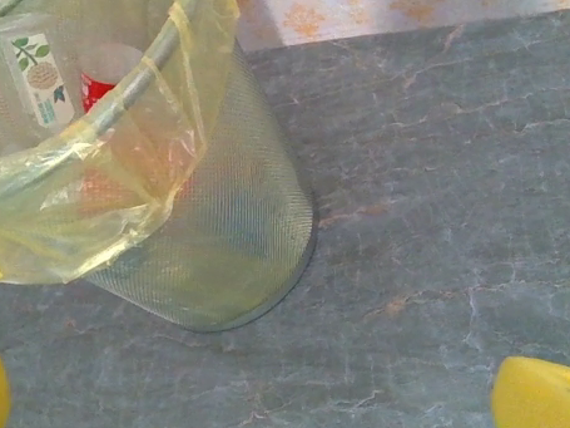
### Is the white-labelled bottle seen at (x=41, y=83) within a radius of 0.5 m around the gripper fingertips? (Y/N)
Y

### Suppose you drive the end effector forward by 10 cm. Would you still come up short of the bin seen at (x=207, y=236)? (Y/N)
Y

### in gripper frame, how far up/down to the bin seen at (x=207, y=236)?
The up/down offset of the bin seen at (x=207, y=236) from the tool axis, in gripper coordinates, is 4.2 in down.

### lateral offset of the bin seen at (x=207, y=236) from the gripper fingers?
1.2 in left to line up with the bin seen at (x=207, y=236).

